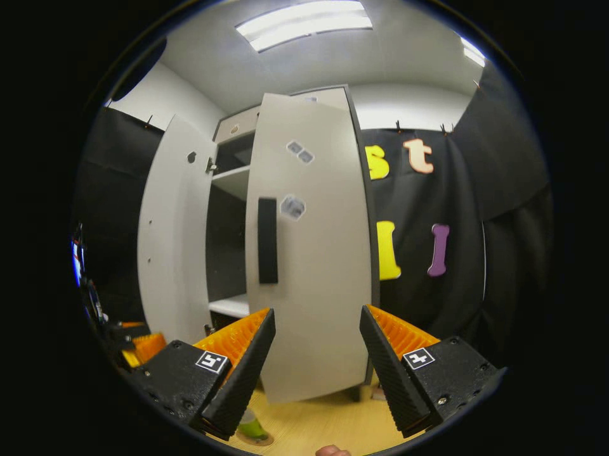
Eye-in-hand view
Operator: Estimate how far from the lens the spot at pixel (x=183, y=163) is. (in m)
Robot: 0.436 metres
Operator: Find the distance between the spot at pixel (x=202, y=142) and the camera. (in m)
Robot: 0.500 metres
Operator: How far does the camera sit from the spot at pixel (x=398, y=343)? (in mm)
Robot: 79 millimetres
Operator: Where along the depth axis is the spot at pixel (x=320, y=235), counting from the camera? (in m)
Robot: 0.366 metres
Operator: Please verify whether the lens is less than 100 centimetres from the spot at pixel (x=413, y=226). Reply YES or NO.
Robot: YES
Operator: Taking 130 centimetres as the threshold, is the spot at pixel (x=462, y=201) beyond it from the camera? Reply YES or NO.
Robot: NO
